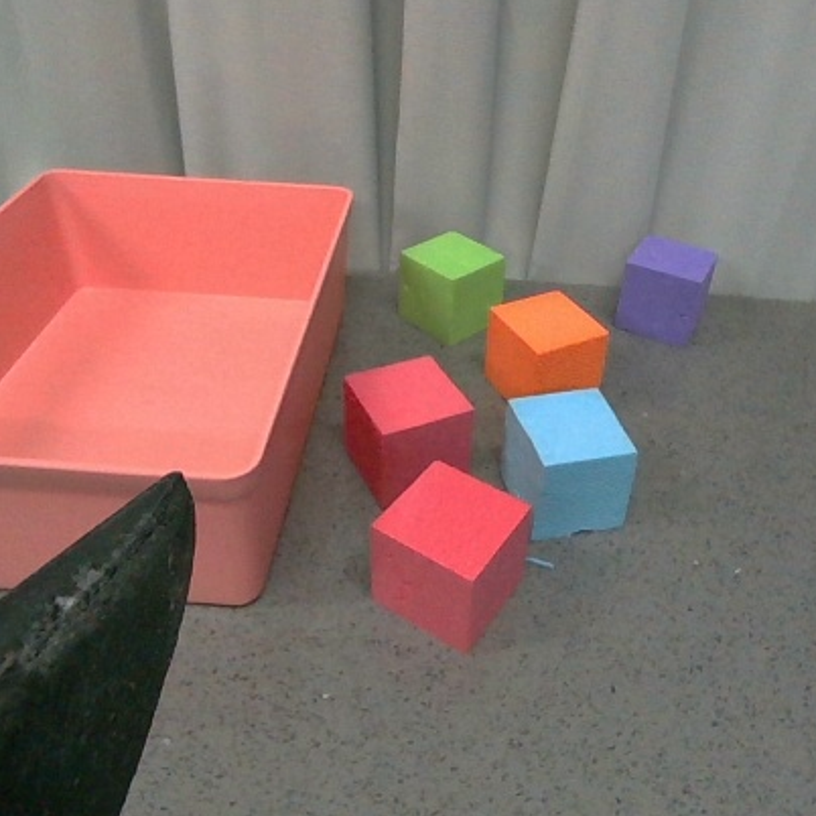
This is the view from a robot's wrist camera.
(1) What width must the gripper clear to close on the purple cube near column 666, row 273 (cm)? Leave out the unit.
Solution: 6.5
